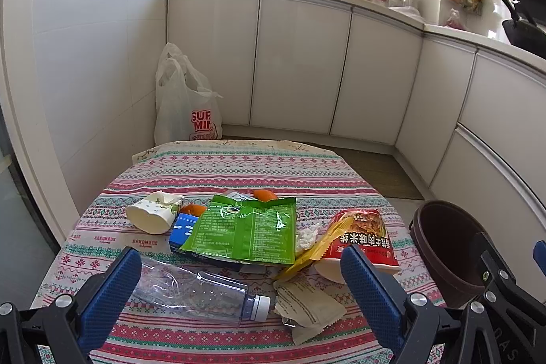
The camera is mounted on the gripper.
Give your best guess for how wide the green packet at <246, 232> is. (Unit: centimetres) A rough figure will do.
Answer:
It's about 14 cm across.
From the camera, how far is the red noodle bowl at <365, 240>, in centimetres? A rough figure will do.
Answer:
Looks like 29 cm.
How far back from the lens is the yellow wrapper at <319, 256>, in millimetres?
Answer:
I'd estimate 216 mm.
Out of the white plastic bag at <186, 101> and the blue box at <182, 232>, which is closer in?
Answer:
The blue box is nearer the lens.
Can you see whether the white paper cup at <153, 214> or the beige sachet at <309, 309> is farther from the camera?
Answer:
I think the white paper cup.
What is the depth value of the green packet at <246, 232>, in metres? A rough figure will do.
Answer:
The green packet at <246, 232> sits about 0.31 m away.
